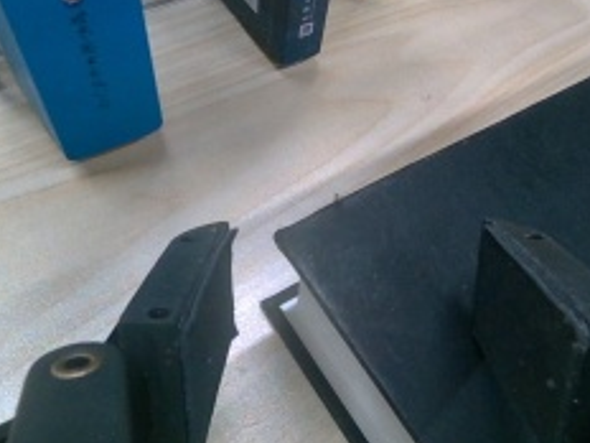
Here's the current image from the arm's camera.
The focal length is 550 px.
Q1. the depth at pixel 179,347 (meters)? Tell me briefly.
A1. About 0.069 m from the camera.

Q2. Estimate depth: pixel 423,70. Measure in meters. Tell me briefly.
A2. About 0.202 m from the camera.

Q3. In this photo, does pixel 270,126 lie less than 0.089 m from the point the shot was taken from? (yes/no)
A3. no

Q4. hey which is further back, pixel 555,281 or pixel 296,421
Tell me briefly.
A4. I think pixel 296,421.

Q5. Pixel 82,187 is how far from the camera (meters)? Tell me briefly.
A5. I'd estimate 0.155 m.

